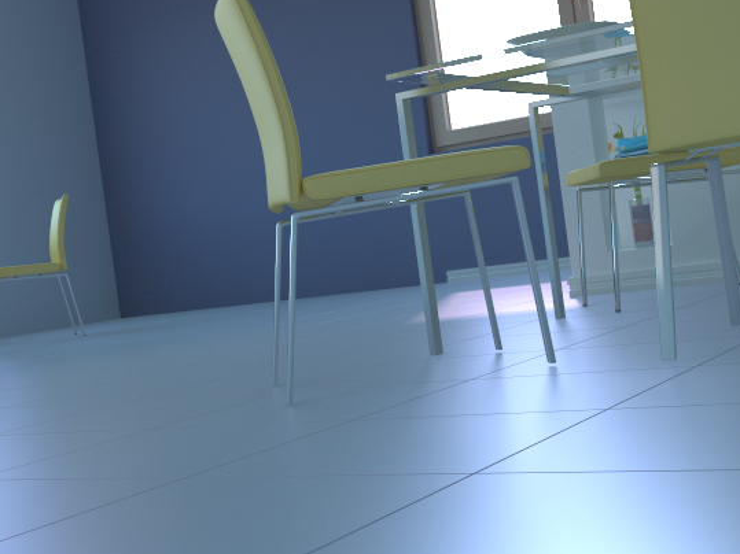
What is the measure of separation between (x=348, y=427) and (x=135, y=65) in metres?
6.49

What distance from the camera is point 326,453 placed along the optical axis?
1478 mm

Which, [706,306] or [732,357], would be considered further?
[706,306]

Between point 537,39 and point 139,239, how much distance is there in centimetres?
585

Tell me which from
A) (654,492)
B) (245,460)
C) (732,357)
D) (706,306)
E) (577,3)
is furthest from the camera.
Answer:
(577,3)

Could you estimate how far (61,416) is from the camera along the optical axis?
2333mm

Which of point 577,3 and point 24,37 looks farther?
point 24,37

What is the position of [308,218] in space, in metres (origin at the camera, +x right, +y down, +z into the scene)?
(-0.12, -0.11, 2.35)

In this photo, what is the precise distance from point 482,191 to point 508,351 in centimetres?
416

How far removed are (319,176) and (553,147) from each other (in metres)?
4.41

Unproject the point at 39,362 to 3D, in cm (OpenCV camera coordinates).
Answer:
(-113, 29, 422)

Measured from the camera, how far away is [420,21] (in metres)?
6.68

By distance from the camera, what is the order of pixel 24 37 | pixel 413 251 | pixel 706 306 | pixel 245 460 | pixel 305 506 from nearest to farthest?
1. pixel 305 506
2. pixel 245 460
3. pixel 706 306
4. pixel 413 251
5. pixel 24 37

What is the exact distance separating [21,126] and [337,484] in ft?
22.0

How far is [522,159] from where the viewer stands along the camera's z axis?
80.6 inches

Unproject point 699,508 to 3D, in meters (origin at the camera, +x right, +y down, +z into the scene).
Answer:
(0.26, 0.18, 0.96)

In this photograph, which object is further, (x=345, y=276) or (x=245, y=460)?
(x=345, y=276)

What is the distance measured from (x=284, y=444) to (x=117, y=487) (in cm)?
24

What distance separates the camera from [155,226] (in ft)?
25.7

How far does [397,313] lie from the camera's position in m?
4.31

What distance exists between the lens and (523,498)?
108cm

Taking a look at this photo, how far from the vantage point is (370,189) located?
79.5 inches

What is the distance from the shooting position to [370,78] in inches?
269
